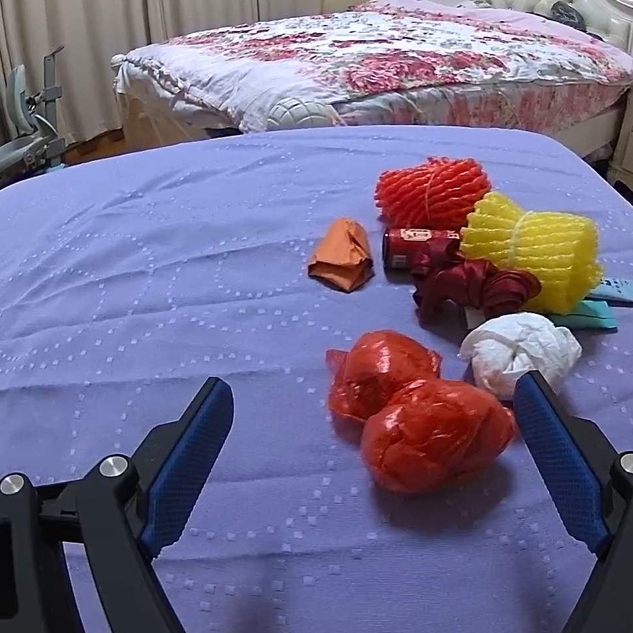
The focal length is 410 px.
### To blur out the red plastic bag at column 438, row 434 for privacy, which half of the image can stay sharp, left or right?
Left

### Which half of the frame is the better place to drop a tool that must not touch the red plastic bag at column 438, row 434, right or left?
Left

